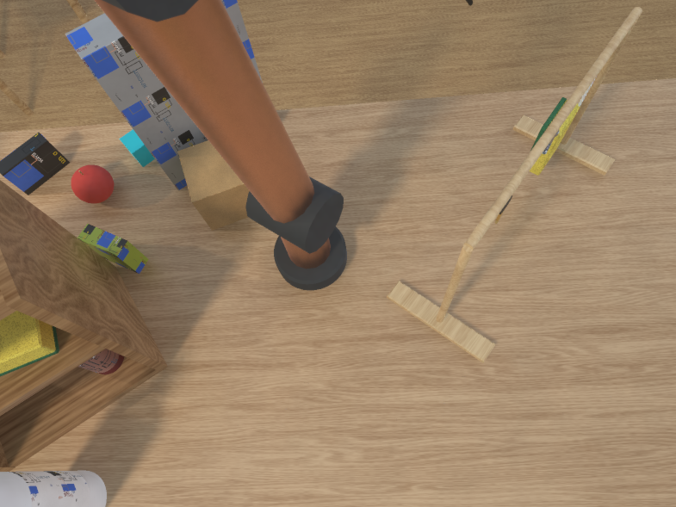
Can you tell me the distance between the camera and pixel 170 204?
2.650 feet

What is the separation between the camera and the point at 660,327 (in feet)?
2.17

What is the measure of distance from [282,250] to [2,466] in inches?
18.38

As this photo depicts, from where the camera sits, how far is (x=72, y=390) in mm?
682

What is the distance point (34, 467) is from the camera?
0.66m

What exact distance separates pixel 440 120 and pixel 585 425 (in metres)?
0.52

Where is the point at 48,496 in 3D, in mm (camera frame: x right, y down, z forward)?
(-315, 265, 525)

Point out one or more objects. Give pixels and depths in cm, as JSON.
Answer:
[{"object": "box", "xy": [213, 186], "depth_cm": 70.5}, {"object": "block", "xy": [137, 148], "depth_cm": 80.8}]

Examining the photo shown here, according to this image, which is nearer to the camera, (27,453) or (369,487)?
(369,487)

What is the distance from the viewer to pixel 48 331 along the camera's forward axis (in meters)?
0.54

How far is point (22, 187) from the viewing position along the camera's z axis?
820mm

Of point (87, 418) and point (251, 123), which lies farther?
point (87, 418)

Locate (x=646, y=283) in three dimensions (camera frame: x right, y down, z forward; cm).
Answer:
(43.8, 4.3, 68.9)

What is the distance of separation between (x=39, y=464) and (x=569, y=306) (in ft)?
2.51

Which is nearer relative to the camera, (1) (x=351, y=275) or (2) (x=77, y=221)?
(1) (x=351, y=275)

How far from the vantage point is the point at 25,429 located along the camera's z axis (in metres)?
0.67

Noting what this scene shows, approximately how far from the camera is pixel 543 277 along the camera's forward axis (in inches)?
27.74

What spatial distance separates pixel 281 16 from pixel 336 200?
171.9cm
